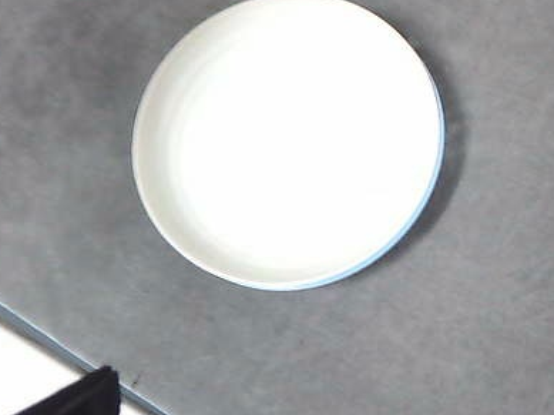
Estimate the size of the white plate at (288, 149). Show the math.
Actual size ≈ 20.3 cm
Opposite edges: (179, 250), (397, 32)
Size in pixels = √((397 − 179)² + (250 − 32)²) = 308 px
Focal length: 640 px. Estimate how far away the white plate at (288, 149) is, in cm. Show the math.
Depth = focal length × actual size / size in pixels = 640 × 20.3 / 308 = 42.2 cm
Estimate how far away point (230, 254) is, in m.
0.422
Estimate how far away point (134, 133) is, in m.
0.447
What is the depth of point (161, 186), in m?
0.442
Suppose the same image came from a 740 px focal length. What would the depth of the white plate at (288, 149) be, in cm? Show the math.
Depth = focal length × actual size / size in pixels = 740 × 20.3 / 308 = 48.8 cm
